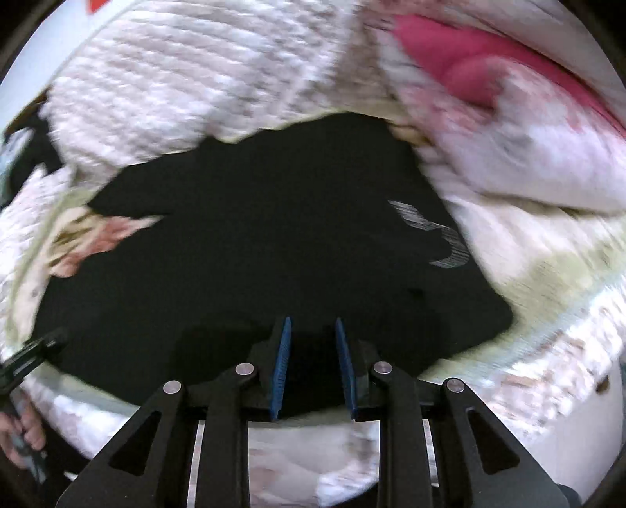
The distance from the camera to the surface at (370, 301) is 151 mm.
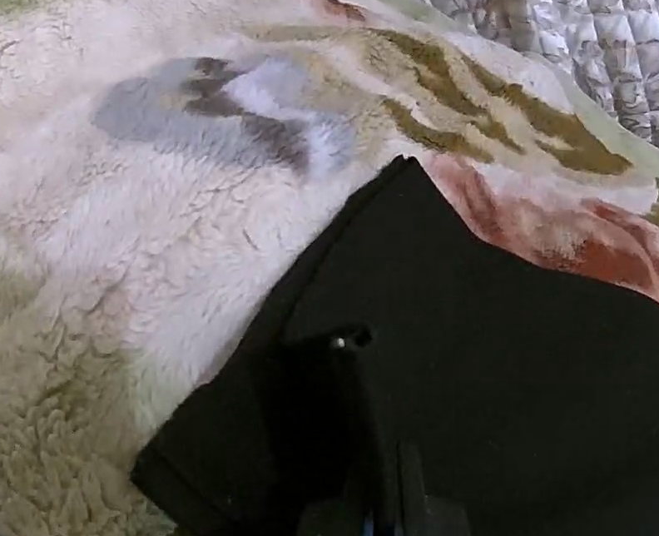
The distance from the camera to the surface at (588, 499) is 129 mm.
